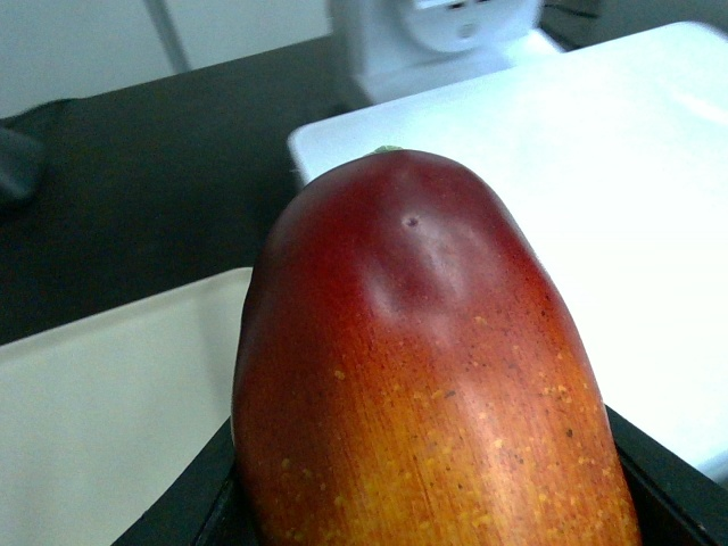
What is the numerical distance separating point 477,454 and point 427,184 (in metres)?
0.044

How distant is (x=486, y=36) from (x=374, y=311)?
15.76 inches

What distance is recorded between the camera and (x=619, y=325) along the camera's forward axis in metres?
0.212

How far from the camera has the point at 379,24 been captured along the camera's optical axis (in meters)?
0.369

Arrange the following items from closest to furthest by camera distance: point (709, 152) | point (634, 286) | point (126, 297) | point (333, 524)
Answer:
point (333, 524), point (634, 286), point (709, 152), point (126, 297)

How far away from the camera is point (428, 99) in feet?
1.063

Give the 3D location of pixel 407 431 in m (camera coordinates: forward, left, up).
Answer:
(0.062, -0.004, -0.020)

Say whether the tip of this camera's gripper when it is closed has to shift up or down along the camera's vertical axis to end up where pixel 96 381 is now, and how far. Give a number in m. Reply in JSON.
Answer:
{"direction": "down", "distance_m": 0.042}

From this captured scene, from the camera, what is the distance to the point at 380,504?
6.0 centimetres

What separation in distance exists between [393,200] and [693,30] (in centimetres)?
42.0

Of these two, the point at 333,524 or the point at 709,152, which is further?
the point at 709,152

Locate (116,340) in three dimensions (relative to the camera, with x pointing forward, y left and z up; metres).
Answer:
(0.313, 0.178, -0.040)

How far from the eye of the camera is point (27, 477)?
26.3cm

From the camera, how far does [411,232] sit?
7.3 cm

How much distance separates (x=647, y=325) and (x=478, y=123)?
0.170m

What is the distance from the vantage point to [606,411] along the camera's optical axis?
0.077 metres

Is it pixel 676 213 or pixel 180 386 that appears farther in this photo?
pixel 180 386

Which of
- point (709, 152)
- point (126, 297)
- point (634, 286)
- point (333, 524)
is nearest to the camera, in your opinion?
point (333, 524)

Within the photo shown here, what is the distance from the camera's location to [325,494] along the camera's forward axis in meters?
0.062

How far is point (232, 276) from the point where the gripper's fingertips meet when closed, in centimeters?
26.4

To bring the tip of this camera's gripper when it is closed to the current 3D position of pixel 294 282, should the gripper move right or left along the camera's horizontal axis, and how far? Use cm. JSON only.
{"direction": "left", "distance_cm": 2.2}

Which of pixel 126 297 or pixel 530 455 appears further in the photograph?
pixel 126 297

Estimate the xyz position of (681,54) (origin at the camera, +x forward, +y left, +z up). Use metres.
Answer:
(0.343, -0.230, 0.173)

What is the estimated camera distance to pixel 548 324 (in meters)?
0.070

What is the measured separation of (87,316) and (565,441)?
1.155 ft

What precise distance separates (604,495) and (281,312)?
5.4 centimetres

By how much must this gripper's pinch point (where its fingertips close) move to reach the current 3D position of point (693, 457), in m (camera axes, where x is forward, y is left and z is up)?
(0.078, -0.116, -0.046)
